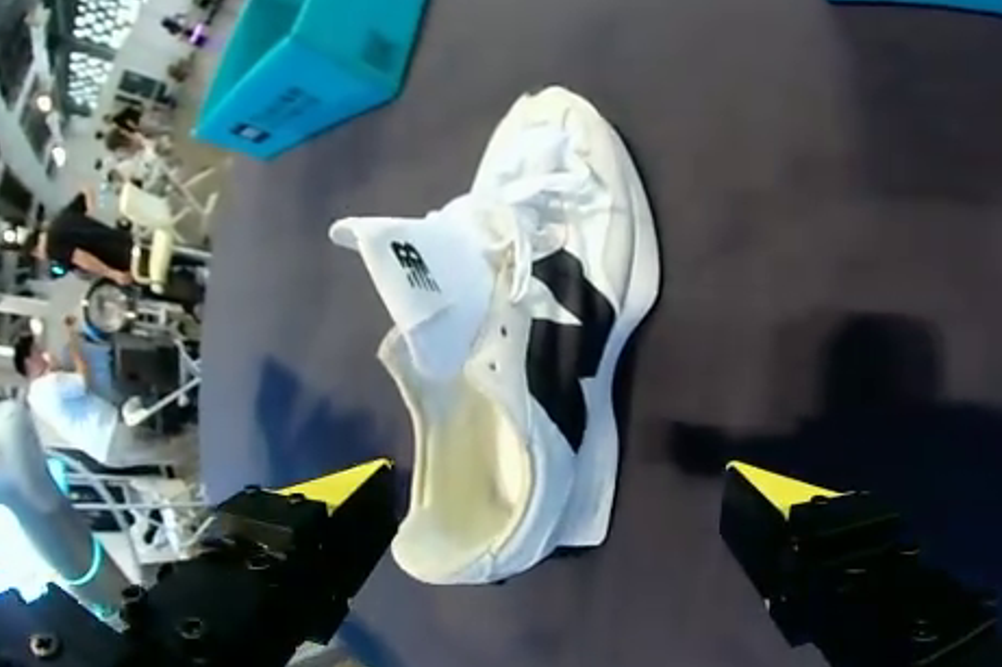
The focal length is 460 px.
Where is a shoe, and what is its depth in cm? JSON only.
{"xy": [518, 290], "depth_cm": 19.9}
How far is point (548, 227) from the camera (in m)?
0.23
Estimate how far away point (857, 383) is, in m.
0.20
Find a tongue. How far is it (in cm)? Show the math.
Pixel: (431, 274)
Endpoints: (389, 218), (472, 346)
Span in pixels = √((472 - 389)² + (346 - 218)²) = 153 px
True span ≈ 5.9 cm
Depth = focal length · true span / span in pixels = 460 · 5.9 / 153 = 17.7 cm
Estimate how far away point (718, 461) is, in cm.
23.3
